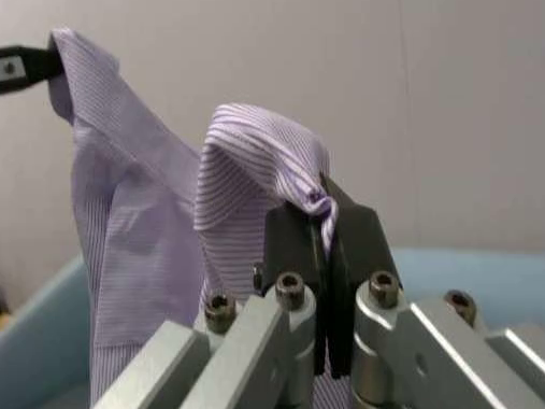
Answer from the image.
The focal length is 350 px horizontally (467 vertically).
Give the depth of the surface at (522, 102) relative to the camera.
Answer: 53.0 cm
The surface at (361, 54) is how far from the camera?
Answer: 67.4 cm
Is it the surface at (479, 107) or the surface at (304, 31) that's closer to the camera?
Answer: the surface at (479, 107)
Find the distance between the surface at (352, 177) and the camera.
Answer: 75.8 cm
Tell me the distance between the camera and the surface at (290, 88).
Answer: 78.8 cm
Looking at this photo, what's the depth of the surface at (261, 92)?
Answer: 84.5 cm
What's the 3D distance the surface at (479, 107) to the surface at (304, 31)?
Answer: 35.7 cm
